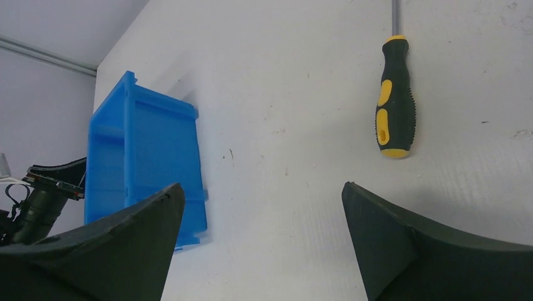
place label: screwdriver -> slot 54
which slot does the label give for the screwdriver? Slot 54
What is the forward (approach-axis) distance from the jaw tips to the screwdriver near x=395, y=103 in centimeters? 8.1 centimetres
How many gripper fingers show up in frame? Two gripper fingers are visible.
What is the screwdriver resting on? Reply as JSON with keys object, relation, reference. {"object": "screwdriver", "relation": "on", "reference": "pale work surface"}
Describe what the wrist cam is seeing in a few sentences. The view looks down at a pale, lightly marked work surface with a screwdriver near the top right, its handle dark green and yellow. A blue open box or bin sits at the left, with some dark hardware and a light cable beyond it. Two dark gripper fingers come in from the bottom edge, with nothing between them.
